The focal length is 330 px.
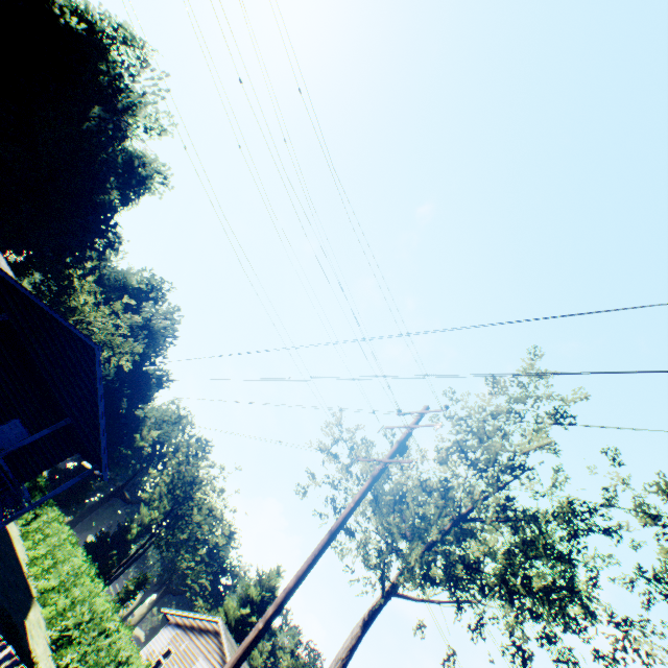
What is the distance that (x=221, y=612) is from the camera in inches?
2318

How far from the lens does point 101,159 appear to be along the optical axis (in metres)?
41.2

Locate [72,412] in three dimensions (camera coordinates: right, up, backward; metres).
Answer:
(-11.64, -3.51, -14.88)

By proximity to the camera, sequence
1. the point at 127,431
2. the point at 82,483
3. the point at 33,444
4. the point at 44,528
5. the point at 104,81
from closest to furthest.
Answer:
the point at 33,444 → the point at 44,528 → the point at 104,81 → the point at 127,431 → the point at 82,483

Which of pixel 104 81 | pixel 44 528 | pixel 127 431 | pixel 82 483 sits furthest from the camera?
pixel 82 483

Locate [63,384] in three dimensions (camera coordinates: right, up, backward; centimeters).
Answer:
(-1195, -223, -1474)

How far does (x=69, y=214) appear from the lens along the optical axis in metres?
44.6

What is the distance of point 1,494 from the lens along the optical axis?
16.4 m

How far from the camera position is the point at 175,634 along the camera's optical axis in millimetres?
26328

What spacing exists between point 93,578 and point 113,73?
2154 inches

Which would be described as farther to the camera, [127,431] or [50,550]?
[127,431]

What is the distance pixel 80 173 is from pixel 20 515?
138 feet

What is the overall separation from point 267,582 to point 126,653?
63.1m

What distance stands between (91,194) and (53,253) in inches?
463

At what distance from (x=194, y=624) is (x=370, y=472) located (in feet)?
61.8

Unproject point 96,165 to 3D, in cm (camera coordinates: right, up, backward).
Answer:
(-2826, 2006, -3975)

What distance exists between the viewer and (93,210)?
4788cm

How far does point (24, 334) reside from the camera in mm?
14000

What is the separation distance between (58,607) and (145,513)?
67.7 metres

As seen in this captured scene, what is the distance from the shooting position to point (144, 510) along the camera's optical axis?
73500 mm

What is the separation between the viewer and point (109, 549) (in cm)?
6631

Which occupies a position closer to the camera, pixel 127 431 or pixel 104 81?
pixel 104 81

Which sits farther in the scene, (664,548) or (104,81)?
(104,81)
